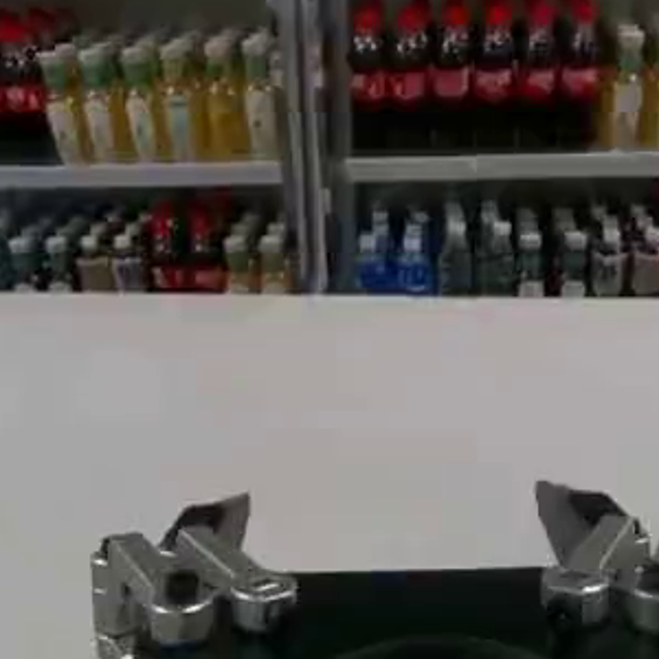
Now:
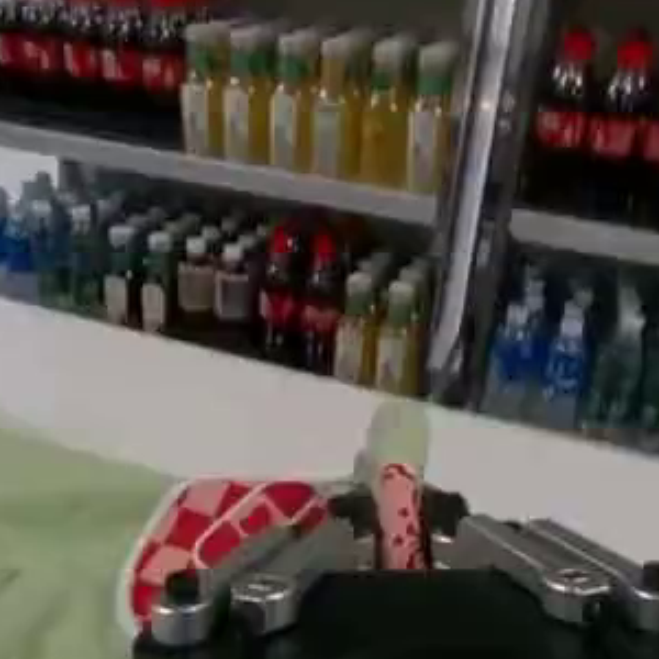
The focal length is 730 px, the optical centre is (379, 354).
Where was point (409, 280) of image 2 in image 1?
[276, 232]
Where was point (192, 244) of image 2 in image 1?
[85, 241]
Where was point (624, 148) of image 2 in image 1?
[419, 92]
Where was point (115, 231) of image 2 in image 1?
[13, 244]
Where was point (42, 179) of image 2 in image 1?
out of view
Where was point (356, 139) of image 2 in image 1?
[206, 124]
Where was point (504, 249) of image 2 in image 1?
[351, 191]
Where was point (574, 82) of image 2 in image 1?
[370, 46]
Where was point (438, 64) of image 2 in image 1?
[258, 50]
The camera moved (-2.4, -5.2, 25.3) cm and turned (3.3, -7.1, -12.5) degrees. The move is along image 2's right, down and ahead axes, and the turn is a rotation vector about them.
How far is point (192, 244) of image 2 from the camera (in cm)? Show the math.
Same point in image 1: (85, 241)
Lens distortion: small
With the camera's turn undone = (85, 241) rotated by (-3.3, 7.1, 12.5) degrees = (212, 239)
Disparity in x = 212 - 192 = 20 px
Pixels from centre = 212 - 379 = -167 px
Depth = (focal length × move right - pixels from centre × move ahead) / disparity = (730 × (-2.4) - (-167) × 25.3) / 20 = (-1752 - (-4225.1)) / 20 = 2473.1 / 20 = 123.7 cm
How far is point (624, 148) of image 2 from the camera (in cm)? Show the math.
Same point in image 1: (419, 92)
Lens distortion: small
With the camera's turn undone = (419, 92) rotated by (-3.3, 7.1, 12.5) degrees = (560, 158)
Disparity in x = 560 - 624 = -64 px
Pixels from centre = 560 - 379 = 181 px
Depth = (focal length × move right - pixels from centre × move ahead) / disparity = (730 × (-2.4) - 181 × 25.3) / (-64) = (-1752 - 4579.3) / (-64) = -6331.3 / (-64) = 98.9 cm
